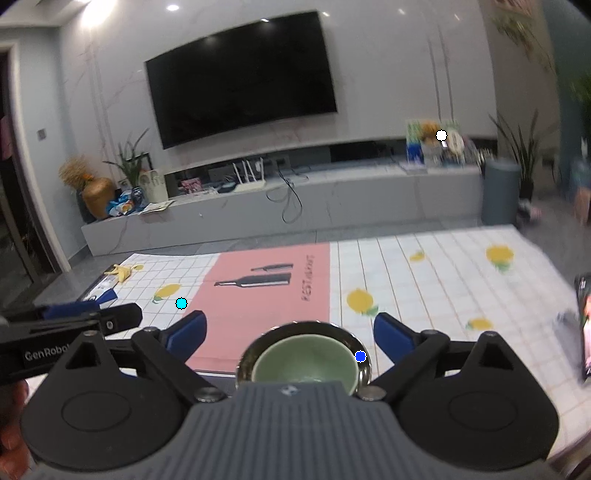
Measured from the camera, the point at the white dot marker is 1.5 m away.
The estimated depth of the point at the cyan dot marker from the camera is 0.6 m.
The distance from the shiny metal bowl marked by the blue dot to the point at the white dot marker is 1.8 m.
